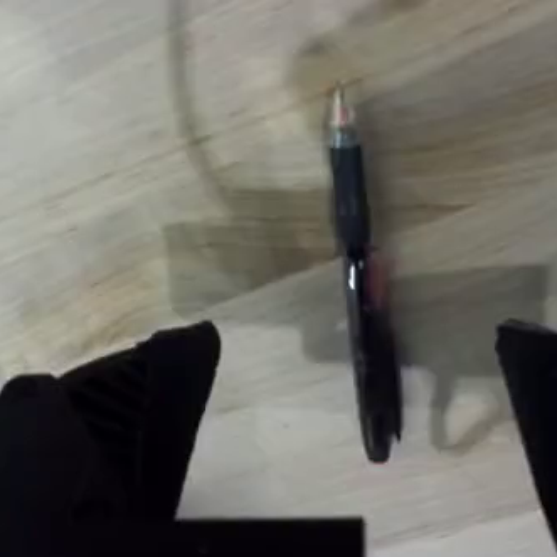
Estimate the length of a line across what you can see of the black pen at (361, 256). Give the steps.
True size ≈ 14.2 cm
Edges: (340, 87), (387, 458)
Size in pixels = √((387 − 340)² + (458 − 87)²) = 374 px
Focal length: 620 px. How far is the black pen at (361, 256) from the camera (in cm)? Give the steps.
Depth = focal length × true size / size in pixels = 620 × 14.2 / 374 = 23.5 cm
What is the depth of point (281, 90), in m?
0.200
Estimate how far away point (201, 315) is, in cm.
23.8
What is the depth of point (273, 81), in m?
0.199
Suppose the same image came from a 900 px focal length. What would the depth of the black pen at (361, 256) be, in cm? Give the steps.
Depth = focal length × true size / size in pixels = 900 × 14.2 / 374 = 34.2 cm
